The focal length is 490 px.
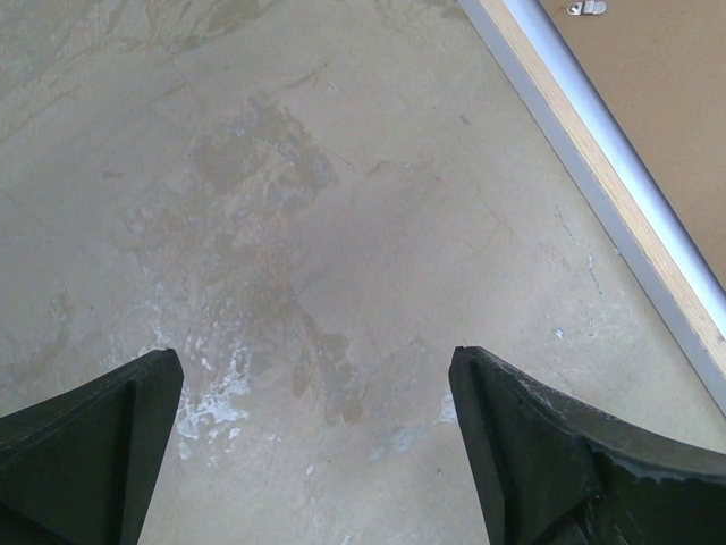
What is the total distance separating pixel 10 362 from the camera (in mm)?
293

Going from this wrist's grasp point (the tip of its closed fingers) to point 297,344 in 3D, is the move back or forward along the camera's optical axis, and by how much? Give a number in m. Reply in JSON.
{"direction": "forward", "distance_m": 0.161}

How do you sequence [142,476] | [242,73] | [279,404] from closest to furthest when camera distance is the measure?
[142,476] < [279,404] < [242,73]

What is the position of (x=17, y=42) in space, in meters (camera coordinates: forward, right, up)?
(0.317, -0.234, 0.155)

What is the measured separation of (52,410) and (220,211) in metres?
0.237

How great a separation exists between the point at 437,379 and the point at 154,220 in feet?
0.686

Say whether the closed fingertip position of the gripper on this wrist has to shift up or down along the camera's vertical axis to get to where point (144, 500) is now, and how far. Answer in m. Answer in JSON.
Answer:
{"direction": "down", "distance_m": 0.031}

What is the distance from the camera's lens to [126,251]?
1.007ft

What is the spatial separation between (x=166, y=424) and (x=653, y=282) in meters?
0.310

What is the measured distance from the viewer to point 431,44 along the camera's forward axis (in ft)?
1.117

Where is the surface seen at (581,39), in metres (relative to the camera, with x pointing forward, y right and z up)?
(0.346, 0.152, 0.163)

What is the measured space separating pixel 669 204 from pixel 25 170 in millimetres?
431

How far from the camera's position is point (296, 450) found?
11.84 inches

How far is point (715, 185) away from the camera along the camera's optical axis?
0.336m

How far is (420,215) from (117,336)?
210 millimetres

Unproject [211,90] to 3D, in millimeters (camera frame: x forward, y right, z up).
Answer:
(324, -102, 123)

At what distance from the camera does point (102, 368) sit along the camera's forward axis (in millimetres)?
297

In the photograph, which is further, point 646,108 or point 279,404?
point 646,108

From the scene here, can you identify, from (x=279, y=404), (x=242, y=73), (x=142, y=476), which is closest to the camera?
(x=142, y=476)

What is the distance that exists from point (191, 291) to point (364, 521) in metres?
0.181

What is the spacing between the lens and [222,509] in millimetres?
293

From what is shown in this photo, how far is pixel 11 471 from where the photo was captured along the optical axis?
7.0cm

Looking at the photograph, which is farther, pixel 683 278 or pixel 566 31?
pixel 566 31

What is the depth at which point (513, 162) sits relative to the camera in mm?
335

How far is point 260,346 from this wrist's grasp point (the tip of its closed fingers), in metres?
0.168

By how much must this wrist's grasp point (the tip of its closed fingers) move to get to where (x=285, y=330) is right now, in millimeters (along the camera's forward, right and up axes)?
(161, -36, -11)
